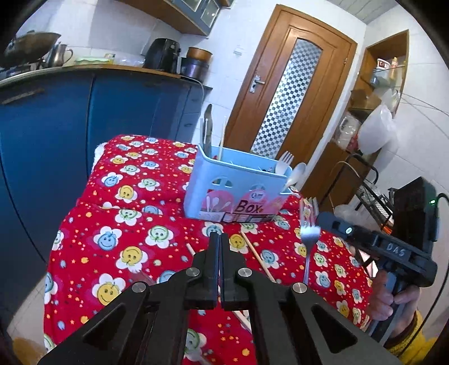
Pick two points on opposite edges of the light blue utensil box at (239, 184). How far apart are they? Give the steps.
Actual size: about 12.3 cm
Edges: (233, 221), (245, 152)
Apparent size = sqrt((245 - 233)^2 + (221 - 152)^2) = 70 px
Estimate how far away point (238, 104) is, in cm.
144.6
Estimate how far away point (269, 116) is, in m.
1.437
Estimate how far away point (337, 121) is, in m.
1.206
